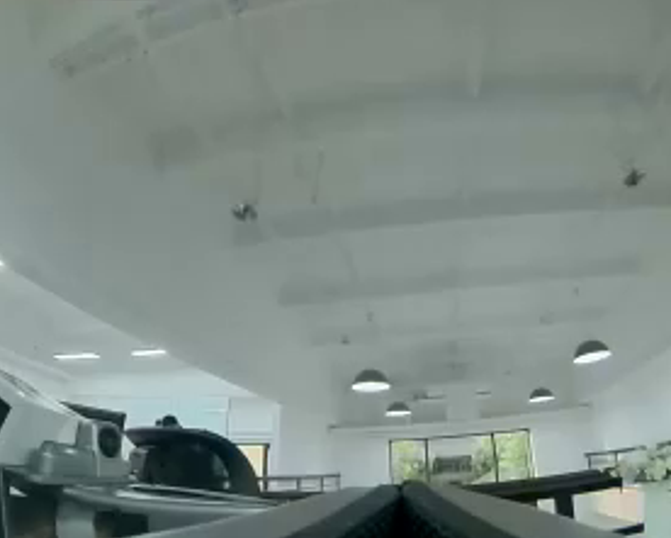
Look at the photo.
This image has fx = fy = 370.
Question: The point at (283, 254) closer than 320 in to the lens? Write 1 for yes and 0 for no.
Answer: 1

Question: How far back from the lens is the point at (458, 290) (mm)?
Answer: 4869 mm

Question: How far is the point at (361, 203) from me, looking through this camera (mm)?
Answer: 3812 mm

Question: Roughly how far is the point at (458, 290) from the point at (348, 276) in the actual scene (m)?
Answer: 1.516 m

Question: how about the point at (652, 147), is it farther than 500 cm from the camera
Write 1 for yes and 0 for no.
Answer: 0

